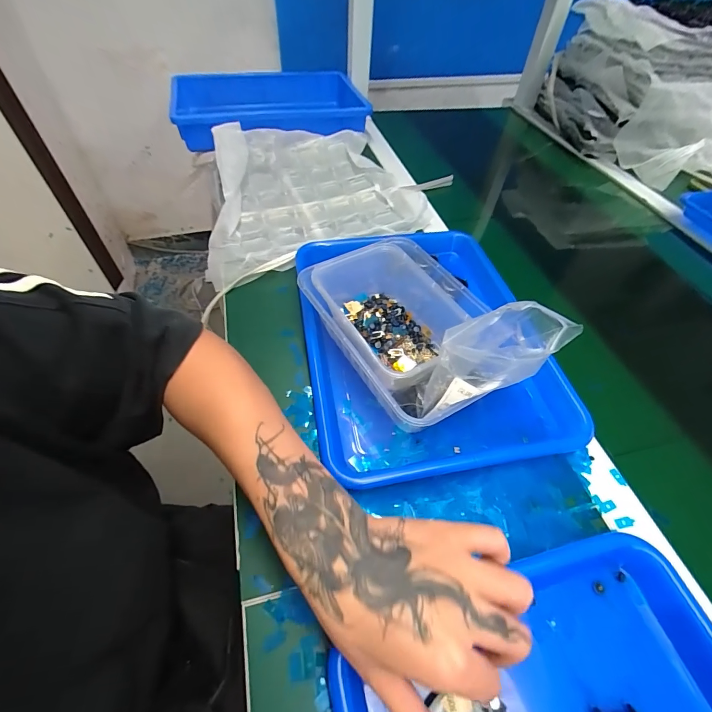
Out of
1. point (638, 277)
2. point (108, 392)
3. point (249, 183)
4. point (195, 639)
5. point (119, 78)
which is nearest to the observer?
point (108, 392)

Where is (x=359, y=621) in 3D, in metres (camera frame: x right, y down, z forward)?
(0.002, 0.141, 0.194)

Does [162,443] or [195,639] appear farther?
[162,443]

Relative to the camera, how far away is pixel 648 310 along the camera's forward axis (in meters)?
2.090

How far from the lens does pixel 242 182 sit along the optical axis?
620 millimetres

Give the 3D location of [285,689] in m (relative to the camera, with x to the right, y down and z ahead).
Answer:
(-0.046, 0.219, 0.239)

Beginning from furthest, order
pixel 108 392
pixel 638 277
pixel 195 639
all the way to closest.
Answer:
pixel 638 277
pixel 195 639
pixel 108 392

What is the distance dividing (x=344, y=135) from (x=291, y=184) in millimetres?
147

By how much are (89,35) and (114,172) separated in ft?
1.949

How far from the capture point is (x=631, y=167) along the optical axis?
0.687m

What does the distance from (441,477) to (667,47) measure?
81.1cm

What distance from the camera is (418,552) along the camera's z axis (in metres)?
0.210

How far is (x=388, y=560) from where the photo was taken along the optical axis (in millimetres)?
207

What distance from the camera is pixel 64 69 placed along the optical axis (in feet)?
3.358

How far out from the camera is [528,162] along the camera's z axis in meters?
0.914

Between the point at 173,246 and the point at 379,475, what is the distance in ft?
5.483

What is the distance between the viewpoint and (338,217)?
556 millimetres

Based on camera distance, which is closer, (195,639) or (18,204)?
(195,639)

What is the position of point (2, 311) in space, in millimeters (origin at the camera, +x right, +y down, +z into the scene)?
(-213, -27, 221)

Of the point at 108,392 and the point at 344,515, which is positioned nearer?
the point at 344,515

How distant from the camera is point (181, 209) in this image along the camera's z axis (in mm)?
1496

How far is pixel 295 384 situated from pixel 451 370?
17.3cm

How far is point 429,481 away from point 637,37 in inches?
33.48
